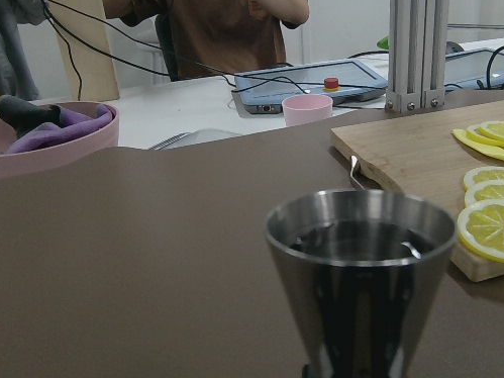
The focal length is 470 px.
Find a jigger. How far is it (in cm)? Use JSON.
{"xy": [354, 289], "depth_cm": 14.6}
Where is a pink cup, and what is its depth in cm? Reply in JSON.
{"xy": [309, 107], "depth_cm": 72.5}
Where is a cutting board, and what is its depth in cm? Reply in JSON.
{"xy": [412, 155], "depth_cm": 41.9}
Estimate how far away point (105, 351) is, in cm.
24.8
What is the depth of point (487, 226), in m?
0.30
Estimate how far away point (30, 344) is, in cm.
25.4
